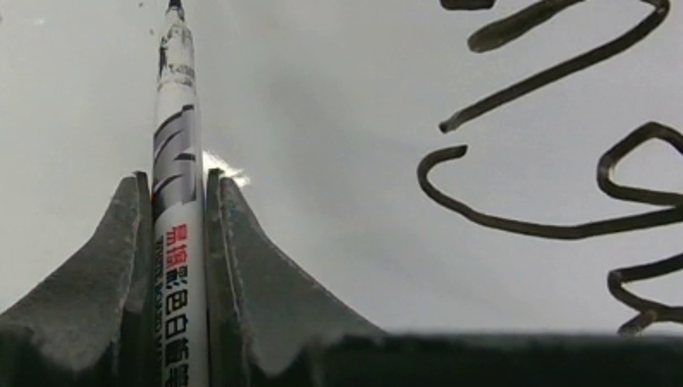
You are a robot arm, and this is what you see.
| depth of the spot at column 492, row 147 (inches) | 7.6 |
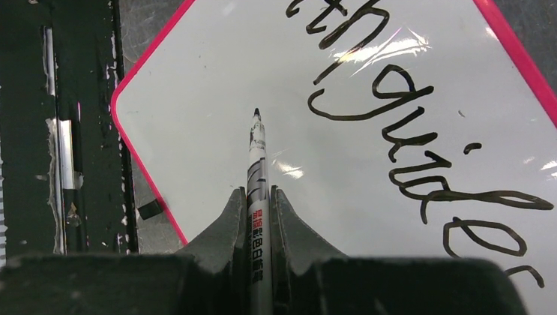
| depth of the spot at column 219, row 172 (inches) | 10.2 |
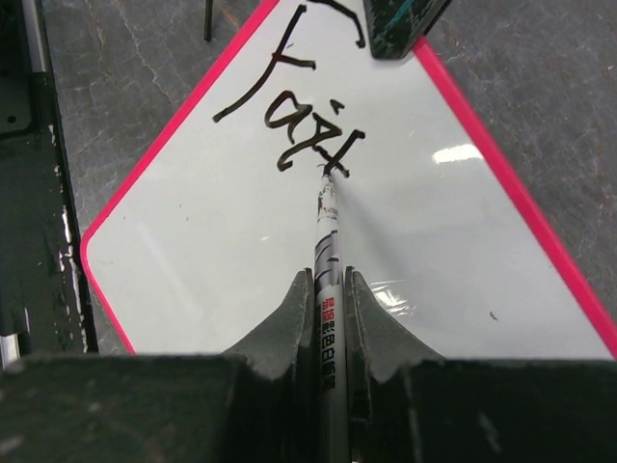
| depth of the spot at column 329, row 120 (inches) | 7.0 |
